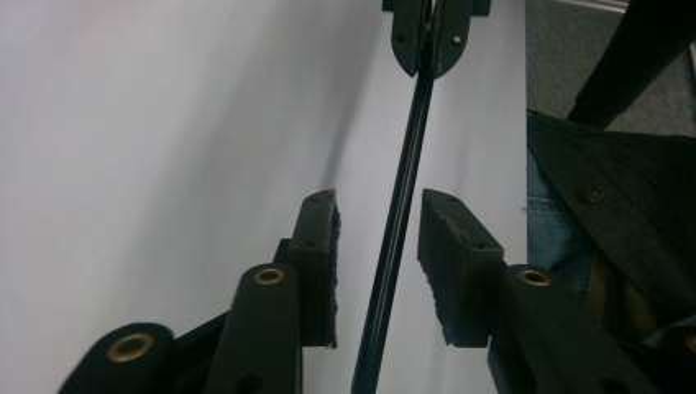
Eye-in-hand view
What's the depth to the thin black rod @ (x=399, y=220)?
The depth is 9.7 centimetres.
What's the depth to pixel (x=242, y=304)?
The depth is 6.3 centimetres.
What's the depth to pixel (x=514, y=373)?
The depth is 6.2 centimetres.
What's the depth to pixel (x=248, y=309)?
The depth is 6.2 centimetres.
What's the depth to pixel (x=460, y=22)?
The depth is 8.8 centimetres.
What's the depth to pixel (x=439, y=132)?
The depth is 20.6 centimetres.
